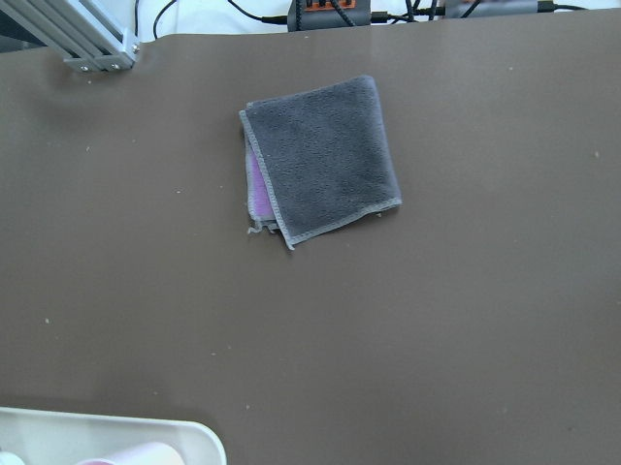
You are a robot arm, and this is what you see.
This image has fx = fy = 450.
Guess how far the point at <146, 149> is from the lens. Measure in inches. About 17.0 in from the camera.
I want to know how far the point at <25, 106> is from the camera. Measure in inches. 18.2 in, roughly.
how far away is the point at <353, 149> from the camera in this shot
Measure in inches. Estimated at 15.2 in.
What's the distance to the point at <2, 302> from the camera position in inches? Close to 16.9 in.
